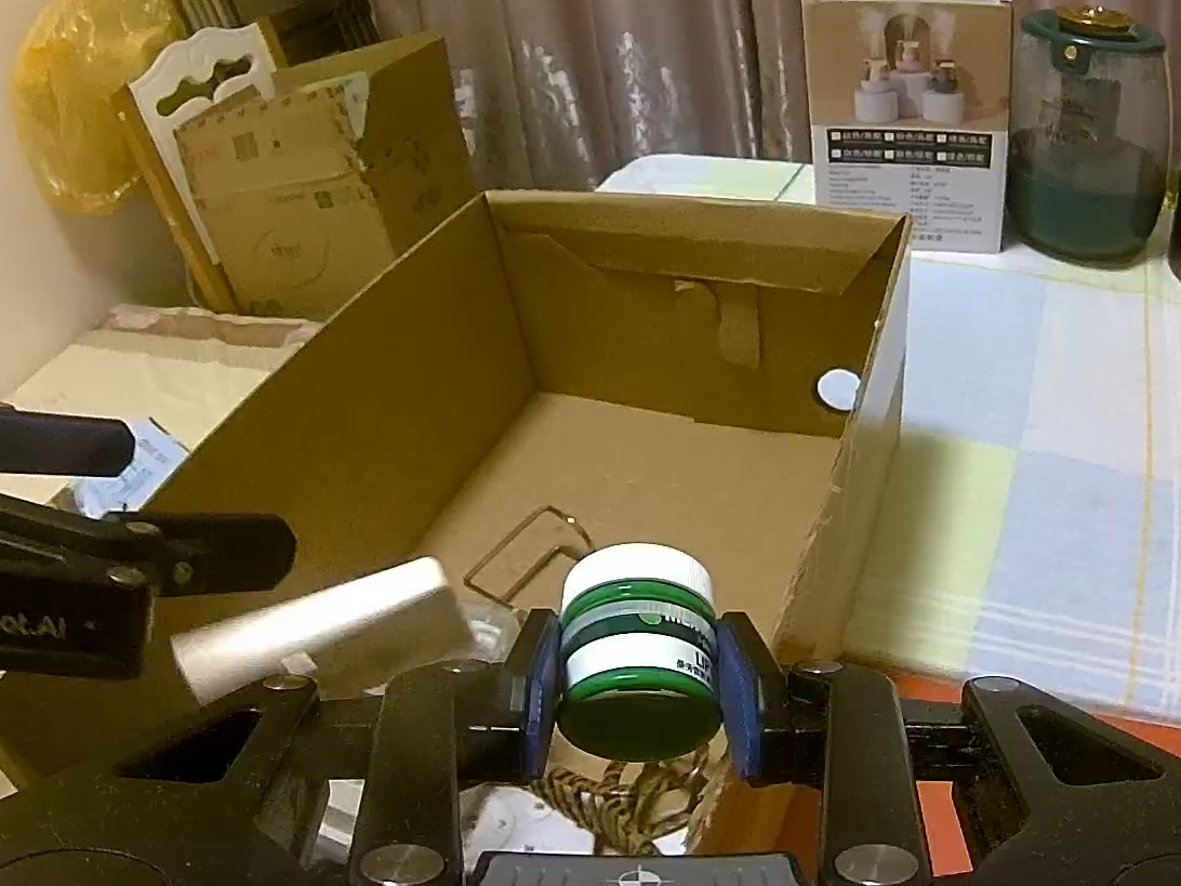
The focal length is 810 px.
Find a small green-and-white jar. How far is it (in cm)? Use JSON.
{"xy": [636, 642], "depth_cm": 12.4}
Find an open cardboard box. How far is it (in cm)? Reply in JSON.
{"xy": [382, 384], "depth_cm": 34.6}
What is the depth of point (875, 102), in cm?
46.4
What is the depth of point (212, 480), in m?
0.27
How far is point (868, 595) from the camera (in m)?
0.33
